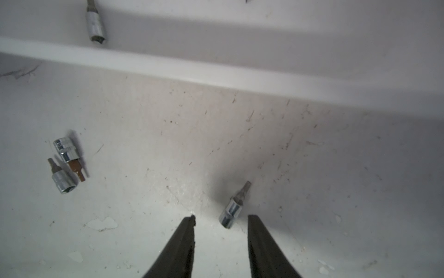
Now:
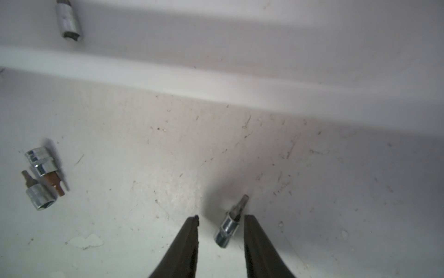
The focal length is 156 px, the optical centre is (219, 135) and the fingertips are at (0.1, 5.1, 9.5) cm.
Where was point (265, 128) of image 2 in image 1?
[266, 121]
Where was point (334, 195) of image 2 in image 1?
[328, 183]
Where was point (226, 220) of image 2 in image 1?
[231, 204]
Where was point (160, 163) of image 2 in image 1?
[172, 153]
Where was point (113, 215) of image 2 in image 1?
[128, 200]
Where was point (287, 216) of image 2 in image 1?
[286, 201]
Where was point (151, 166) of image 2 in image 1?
[163, 155]
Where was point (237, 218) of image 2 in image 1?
[240, 202]
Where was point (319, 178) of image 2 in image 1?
[315, 167]
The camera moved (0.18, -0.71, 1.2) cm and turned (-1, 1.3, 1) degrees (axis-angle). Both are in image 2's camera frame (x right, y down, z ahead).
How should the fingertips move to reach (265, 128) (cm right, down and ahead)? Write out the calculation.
Match in image 1: (266, 121)
Lens distortion: small
Without the rotation = (266, 121) rotated by (1, -1.3, -1) degrees = (262, 118)
Parallax in y = 118 − 128 = -10 px
Pixels from centre = 118 − 135 = -17 px
Depth = (focal length × move down − pixels from centre × move ahead) ÷ parallax = (156 × (-0.71) − (-17) × 1.2) ÷ (-10) = (-110.76 − (-20.4)) ÷ (-10) = -90.36 ÷ (-10) = 9.0 cm
Right of the camera = (x − centre x) × depth ÷ focal length = (265 − 219) × 9.0 ÷ 156 = 2.7 cm
Down from the camera = (y − centre y) × depth ÷ focal length = (128 − 135) × 9.0 ÷ 156 = -0.4 cm
Offset = (right, down, depth) − fingertips = (2.7, -0.4, 9.0) − (0.1, 5.1, 9.5) = (2.6, -5.5, -0.5) cm
Would closing now pinch that exact spot? no
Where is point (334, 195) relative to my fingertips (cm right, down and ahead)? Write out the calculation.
Match in image 1: (328, 183)
Lens distortion: small
Without the rotation = (328, 183) rotated by (1, -1.3, -1) degrees = (323, 177)
Parallax in y = 177 − 195 = -18 px
Pixels from centre = 177 − 135 = 42 px
Depth = (focal length × move down − pixels from centre × move ahead) ÷ parallax = (156 × (-0.71) − 42 × 1.2) ÷ (-18) = (-110.76 − 50.4) ÷ (-18) = -161.16 ÷ (-18) = 9.0 cm
Right of the camera ≈ 6.6 cm
Down from the camera ≈ 3.2 cm
Offset = (right, down, depth) − fingertips = (6.6, 3.2, 9.0) − (0.1, 5.1, 9.5) = (6.5, -1.9, -0.5) cm
Would closing now pinch that exact spot? no
